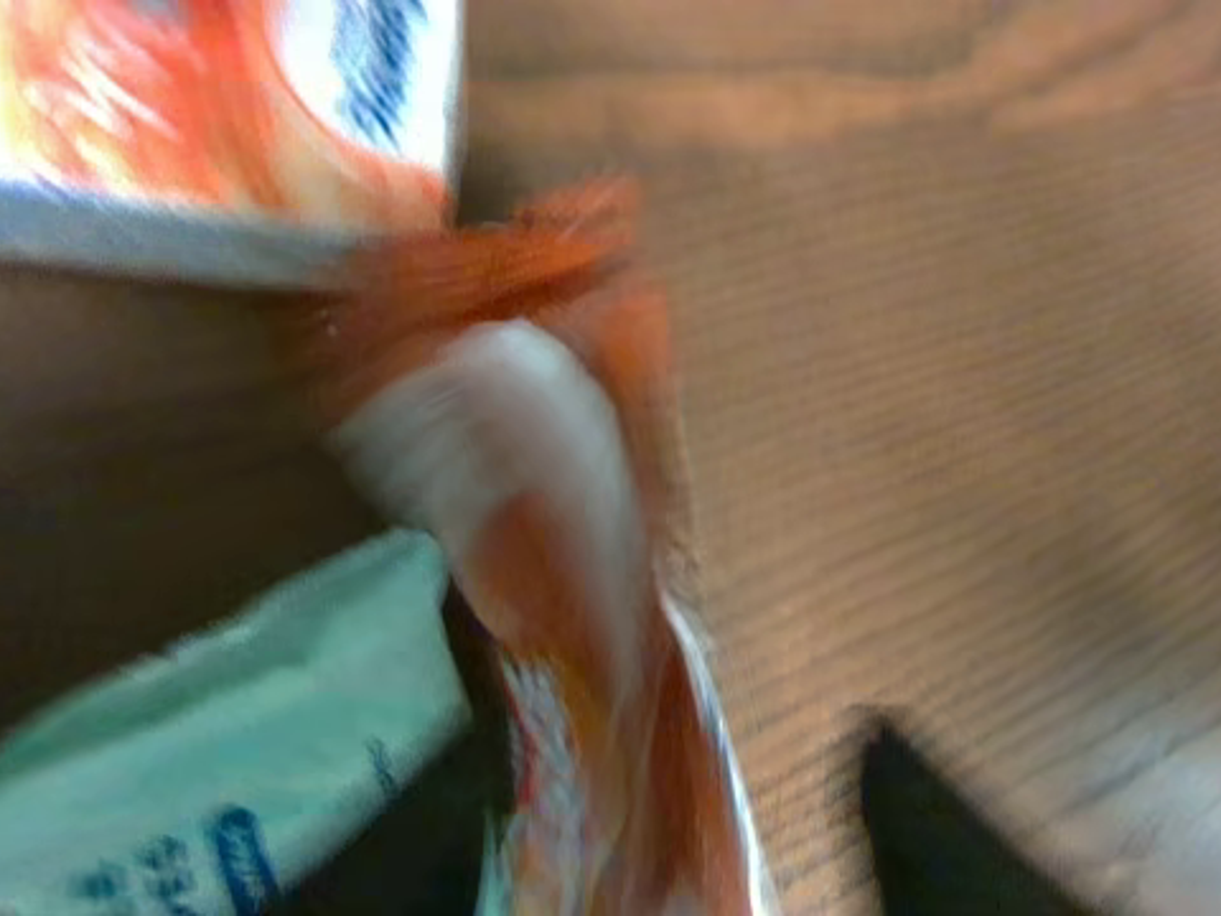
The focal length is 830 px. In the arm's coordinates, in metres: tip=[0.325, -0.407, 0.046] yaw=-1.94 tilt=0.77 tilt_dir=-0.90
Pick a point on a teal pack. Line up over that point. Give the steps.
Teal pack: at (176, 790)
Going straight down, the gripper lands at: (612, 734)
Error right in the picture ≈ -0.049 m
Error up in the picture ≈ -0.003 m
Picture right, in the arm's axes = (cos(yaw), sin(yaw)) = (cos(-1.94), sin(-1.94)) = (-0.361, -0.933)
Picture up, in the arm's axes = (-sin(yaw), cos(yaw)) = (0.933, -0.361)
Move = error right × picture right + error up × picture up = -0.049 × (-0.361, -0.933) + (-0.003) × (0.933, -0.361) = (0.015, 0.047) m
Target = tip + move = (0.325, -0.407) + (0.015, 0.047) = (0.340, -0.360) m
Length of the move = √(0.015² + 0.047²) = 0.049 m
Lined up to begin with (within 0.02 m)? 0.049 ≥ 0.02, so no
